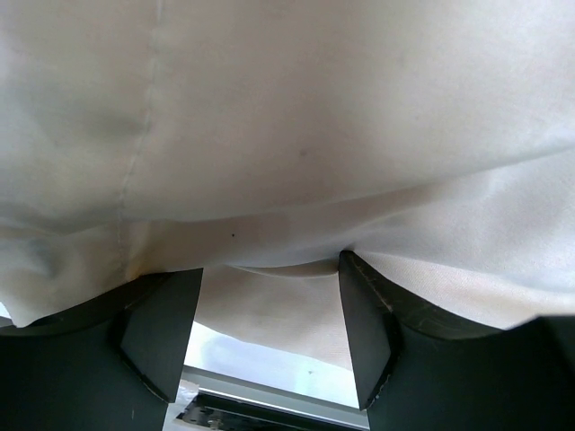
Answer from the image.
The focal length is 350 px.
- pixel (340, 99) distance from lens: 4 inches
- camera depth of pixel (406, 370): 3 inches
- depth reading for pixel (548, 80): 3 inches
